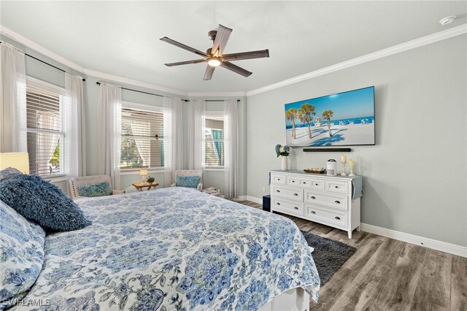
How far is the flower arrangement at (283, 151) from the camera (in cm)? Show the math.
Edges: (275, 150), (290, 150)
Physical size ≈ 31.3 cm
Size in the image = 290 - 275 = 15 px
Focal length ≈ 200 px
Depth = focal length · physical size / size in the image = 200 · 31.3 / 15 = 417.3 cm
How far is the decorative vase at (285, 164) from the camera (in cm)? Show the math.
Edges: (284, 156), (284, 170)
Physical size ≈ 29.9 cm
Size in the image = 170 - 156 = 14 px
Depth = focal length · physical size / size in the image = 200 · 29.9 / 14 = 427.1 cm
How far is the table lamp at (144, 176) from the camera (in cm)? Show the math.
Edges: (143, 168), (143, 183)
Physical size ≈ 30.0 cm
Size in the image = 183 - 168 = 15 px
Depth = focal length · physical size / size in the image = 200 · 30.0 / 15 = 400.0 cm
